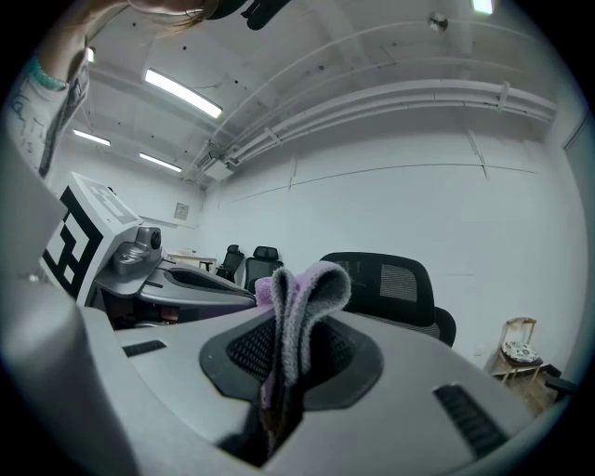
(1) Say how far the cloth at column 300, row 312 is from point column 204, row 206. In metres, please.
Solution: around 5.27 meters
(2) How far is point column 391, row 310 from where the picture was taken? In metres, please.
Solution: around 0.30 meters
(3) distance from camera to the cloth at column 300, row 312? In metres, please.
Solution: around 0.07 meters
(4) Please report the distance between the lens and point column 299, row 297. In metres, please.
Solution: around 0.07 meters
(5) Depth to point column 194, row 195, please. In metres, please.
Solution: around 4.08 meters
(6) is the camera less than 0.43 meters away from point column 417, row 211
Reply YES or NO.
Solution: NO
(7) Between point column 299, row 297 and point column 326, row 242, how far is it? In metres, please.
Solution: around 1.50 meters
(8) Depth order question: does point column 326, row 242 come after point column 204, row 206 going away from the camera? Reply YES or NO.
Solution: NO
